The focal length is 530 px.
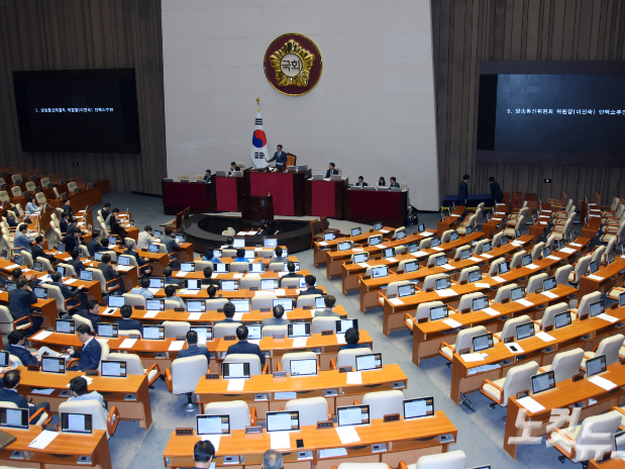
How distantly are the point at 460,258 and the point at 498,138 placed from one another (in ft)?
22.9

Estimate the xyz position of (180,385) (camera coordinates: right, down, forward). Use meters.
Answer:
(-1.65, 1.89, 6.59)

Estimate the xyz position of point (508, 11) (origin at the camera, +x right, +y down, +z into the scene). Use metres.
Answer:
(6.08, -6.91, 16.52)

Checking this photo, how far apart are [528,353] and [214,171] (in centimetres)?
1431

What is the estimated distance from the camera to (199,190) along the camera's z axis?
1733cm

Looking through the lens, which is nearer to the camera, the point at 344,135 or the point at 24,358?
the point at 24,358

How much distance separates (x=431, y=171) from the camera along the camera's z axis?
57.3 feet

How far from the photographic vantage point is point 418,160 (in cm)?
1743

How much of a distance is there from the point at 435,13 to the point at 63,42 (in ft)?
46.7

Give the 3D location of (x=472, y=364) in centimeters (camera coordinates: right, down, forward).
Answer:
(203, 165, 674)

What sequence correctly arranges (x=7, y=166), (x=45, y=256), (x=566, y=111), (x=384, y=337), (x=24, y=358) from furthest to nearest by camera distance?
1. (x=7, y=166)
2. (x=566, y=111)
3. (x=45, y=256)
4. (x=384, y=337)
5. (x=24, y=358)

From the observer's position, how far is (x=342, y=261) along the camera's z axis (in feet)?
38.8

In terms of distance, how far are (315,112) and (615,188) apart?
9913 millimetres

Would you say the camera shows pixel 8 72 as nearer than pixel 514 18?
No

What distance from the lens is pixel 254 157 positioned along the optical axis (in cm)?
1823

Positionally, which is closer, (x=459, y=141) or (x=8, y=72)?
(x=459, y=141)

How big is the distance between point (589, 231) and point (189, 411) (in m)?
11.0

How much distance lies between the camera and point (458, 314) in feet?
27.0

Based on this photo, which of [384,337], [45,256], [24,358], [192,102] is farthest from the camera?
[192,102]

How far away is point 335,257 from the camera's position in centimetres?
1179

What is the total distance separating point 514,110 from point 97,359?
1431 cm

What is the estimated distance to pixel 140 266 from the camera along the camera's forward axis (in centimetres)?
1178

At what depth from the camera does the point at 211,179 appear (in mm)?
17028
